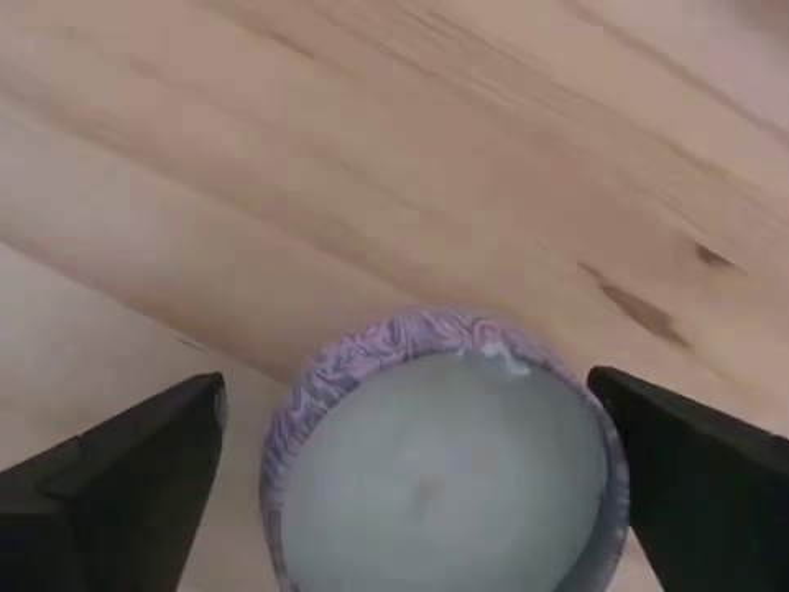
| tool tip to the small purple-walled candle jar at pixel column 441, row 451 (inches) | 0.7 |
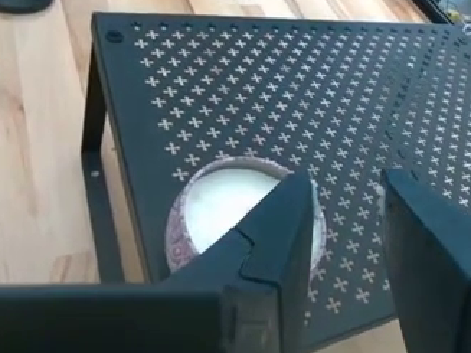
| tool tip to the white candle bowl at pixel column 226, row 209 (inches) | 3.5 |
